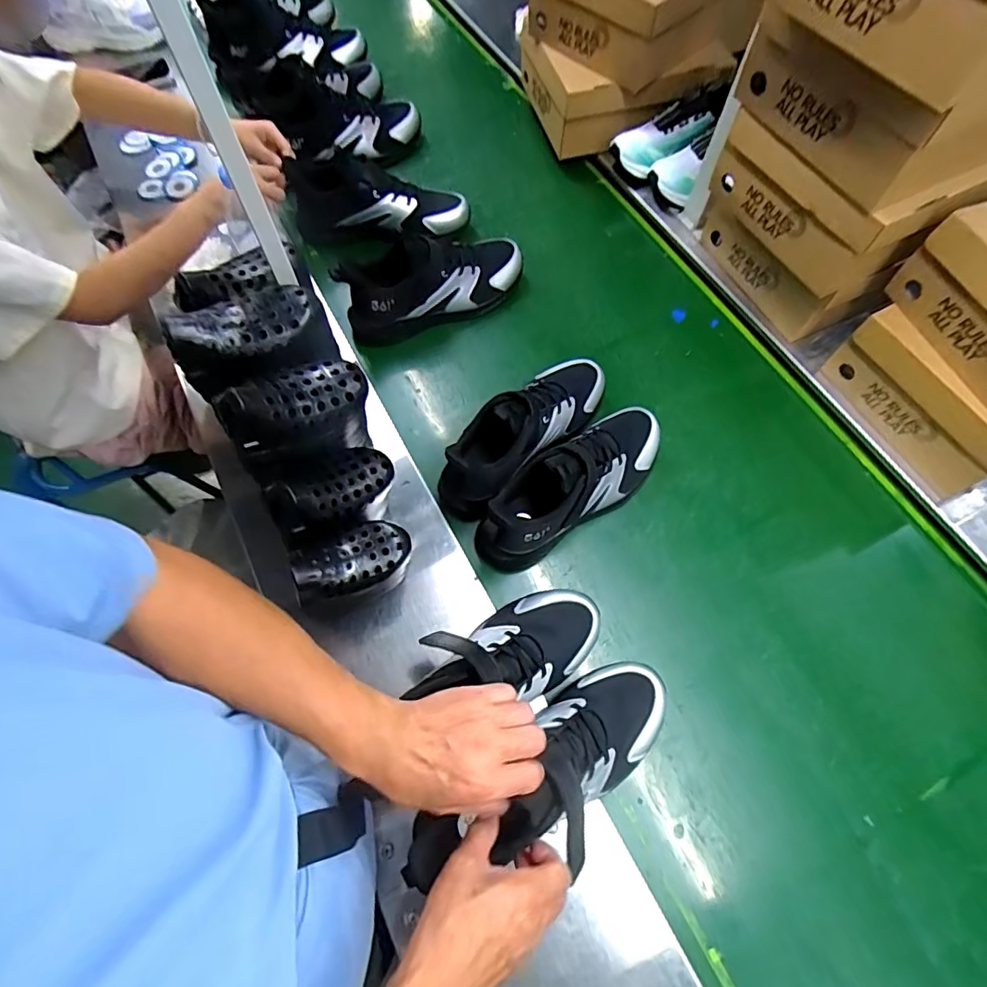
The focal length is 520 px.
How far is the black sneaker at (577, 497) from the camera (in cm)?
65.2
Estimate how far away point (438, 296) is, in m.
0.744
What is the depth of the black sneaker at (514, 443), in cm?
68.2
